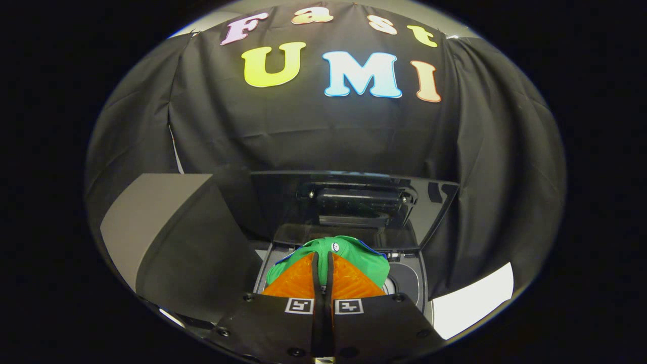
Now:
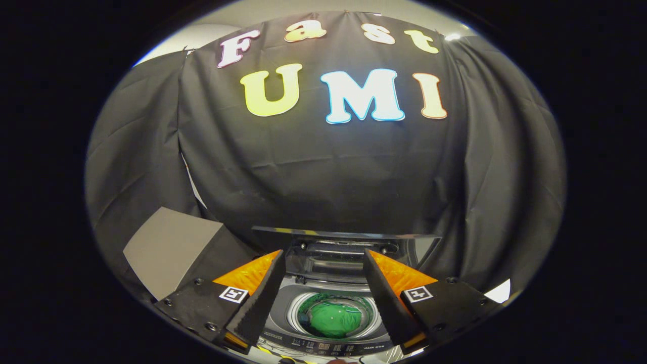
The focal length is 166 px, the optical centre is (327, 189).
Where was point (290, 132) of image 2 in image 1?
[286, 102]
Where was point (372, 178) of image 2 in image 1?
[366, 152]
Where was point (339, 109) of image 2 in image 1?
[339, 83]
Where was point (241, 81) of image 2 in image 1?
[243, 55]
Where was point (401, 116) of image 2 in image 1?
[398, 94]
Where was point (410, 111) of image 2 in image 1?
[406, 92]
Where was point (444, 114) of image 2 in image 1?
[437, 98]
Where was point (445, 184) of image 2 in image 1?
[436, 164]
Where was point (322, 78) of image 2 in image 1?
[324, 55]
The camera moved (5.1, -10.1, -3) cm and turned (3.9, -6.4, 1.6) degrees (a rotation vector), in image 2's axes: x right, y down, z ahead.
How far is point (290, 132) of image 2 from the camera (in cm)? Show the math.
In image 1: (286, 102)
Lens distortion: too large to triangulate
Depth by eye: about 73.3 cm
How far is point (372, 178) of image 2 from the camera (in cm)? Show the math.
In image 1: (366, 152)
Lens distortion: too large to triangulate
Depth by eye: about 79.6 cm
